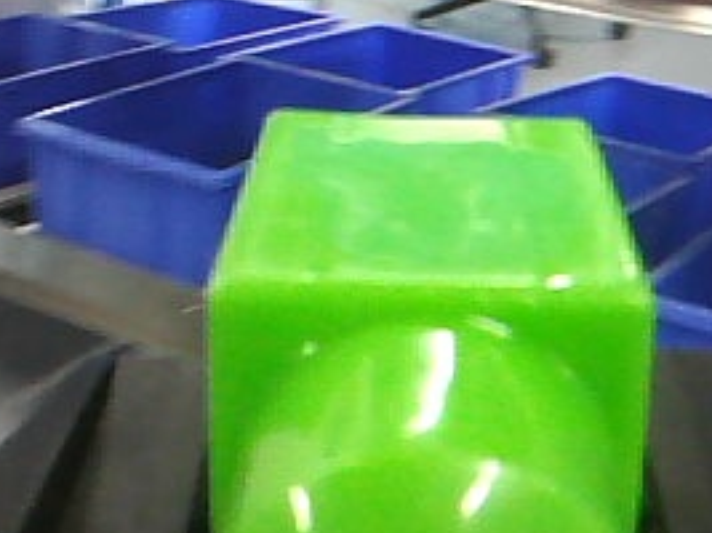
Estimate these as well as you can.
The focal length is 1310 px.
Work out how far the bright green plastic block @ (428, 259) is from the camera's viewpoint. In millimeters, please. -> approx. 95mm
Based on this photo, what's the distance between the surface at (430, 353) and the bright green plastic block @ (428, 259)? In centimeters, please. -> approx. 0.7cm
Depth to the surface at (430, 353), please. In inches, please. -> approx. 3.6in
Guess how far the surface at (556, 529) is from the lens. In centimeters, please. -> approx. 8.5cm
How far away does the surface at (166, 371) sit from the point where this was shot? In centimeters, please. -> approx. 11.3cm
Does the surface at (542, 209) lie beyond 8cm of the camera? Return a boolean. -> true
